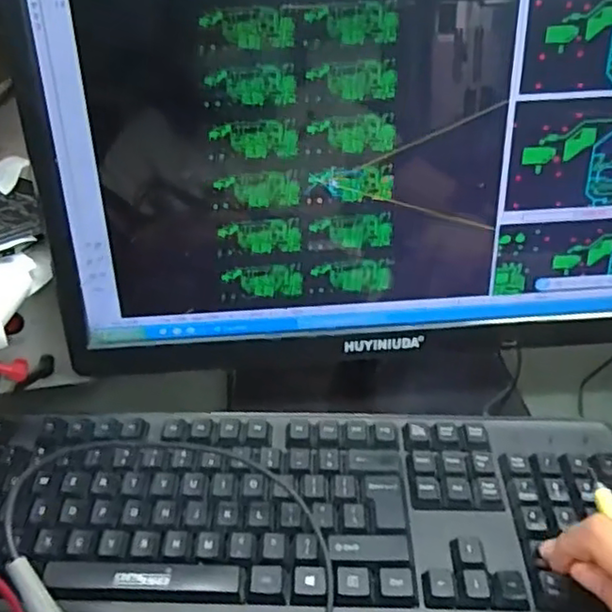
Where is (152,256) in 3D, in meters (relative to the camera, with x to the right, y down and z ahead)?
(-0.199, -0.065, 0.819)

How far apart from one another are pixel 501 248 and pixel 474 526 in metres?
0.179

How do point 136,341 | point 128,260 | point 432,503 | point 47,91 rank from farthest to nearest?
1. point 128,260
2. point 136,341
3. point 432,503
4. point 47,91

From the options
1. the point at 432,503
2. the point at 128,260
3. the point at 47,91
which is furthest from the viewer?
the point at 128,260

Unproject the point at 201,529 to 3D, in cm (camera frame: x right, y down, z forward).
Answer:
(-6.3, 13.1, 39.5)

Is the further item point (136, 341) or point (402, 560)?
point (136, 341)

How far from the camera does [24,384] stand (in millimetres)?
492

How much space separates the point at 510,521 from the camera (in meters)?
0.405

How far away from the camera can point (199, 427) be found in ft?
1.458

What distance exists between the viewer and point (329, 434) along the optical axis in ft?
1.453

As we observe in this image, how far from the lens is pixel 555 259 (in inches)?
17.75

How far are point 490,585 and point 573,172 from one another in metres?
0.255

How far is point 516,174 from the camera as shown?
1.372ft

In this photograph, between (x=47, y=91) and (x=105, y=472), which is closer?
(x=47, y=91)

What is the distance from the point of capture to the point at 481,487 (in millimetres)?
418

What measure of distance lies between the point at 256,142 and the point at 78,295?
0.523 ft

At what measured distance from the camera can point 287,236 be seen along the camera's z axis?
1.399 feet

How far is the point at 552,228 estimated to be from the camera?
440 mm

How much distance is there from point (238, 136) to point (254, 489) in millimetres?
219

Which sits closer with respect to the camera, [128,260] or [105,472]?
[105,472]

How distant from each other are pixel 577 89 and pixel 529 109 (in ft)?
0.100

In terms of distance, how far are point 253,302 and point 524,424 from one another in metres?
0.205

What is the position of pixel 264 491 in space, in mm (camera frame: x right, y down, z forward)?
(-27, 113, 412)
